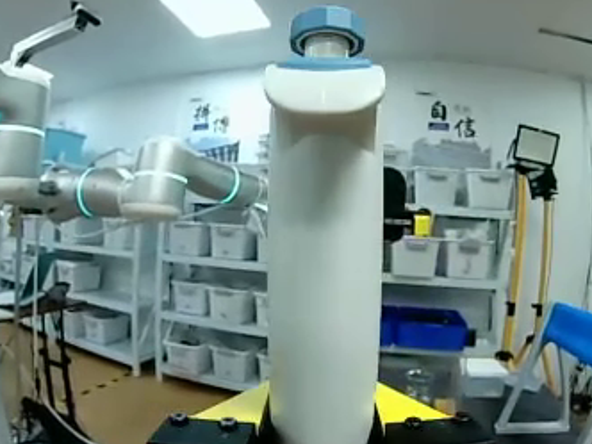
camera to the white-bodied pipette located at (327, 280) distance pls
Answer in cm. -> Around 7.4 cm
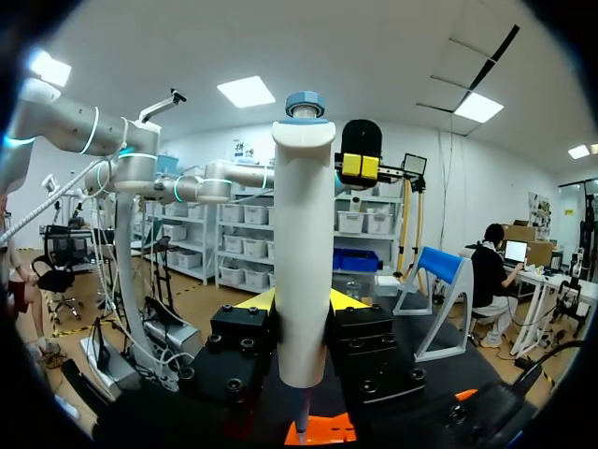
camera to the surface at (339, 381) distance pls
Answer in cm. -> Around 30.8 cm
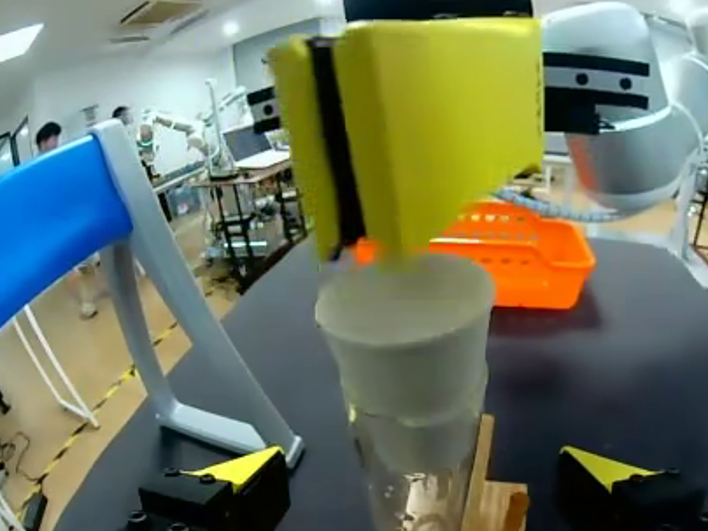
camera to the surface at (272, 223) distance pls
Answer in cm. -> Around 260.2 cm
